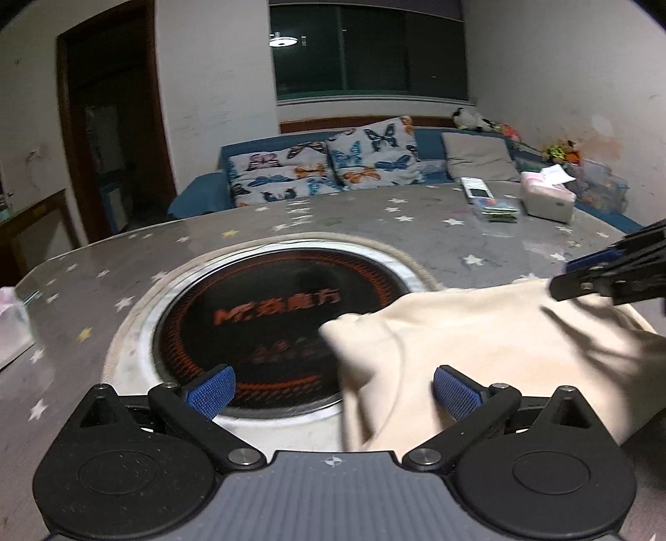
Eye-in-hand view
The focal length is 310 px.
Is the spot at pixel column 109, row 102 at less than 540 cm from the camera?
Yes.
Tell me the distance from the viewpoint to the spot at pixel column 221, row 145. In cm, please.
180.7 cm.
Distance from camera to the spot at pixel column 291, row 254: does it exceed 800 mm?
No.
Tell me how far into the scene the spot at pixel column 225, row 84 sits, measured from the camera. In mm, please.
1600 mm.
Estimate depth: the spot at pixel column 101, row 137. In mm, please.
2652 mm.
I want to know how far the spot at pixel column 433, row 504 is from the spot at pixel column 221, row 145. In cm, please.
218.0 cm.
